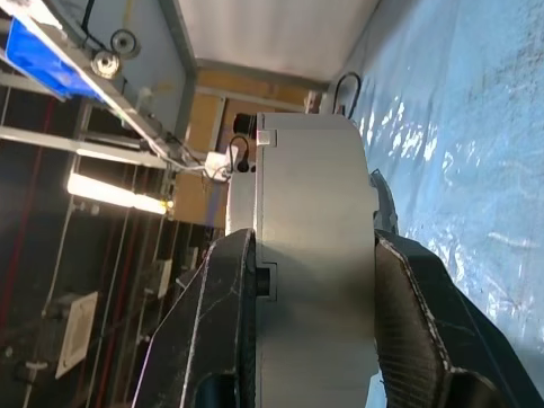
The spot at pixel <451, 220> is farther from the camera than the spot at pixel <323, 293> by twenty-six centimetres.
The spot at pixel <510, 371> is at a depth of six centimetres.
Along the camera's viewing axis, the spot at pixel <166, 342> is seven centimetres out.
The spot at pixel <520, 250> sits twenty-five centimetres from the camera.
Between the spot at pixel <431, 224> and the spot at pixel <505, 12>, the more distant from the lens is the spot at pixel <431, 224>.
